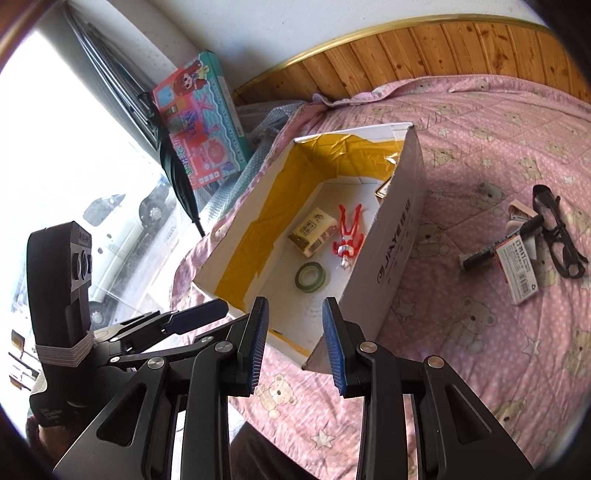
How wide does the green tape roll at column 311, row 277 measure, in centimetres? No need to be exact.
approximately 5 cm

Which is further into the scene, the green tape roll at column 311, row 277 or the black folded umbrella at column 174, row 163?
the black folded umbrella

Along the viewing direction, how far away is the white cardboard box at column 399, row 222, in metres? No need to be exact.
approximately 0.22 m

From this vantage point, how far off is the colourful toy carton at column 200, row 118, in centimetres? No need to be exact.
approximately 67 cm

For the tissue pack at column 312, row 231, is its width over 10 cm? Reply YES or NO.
NO

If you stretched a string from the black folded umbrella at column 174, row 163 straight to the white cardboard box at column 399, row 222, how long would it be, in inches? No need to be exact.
approximately 28 in

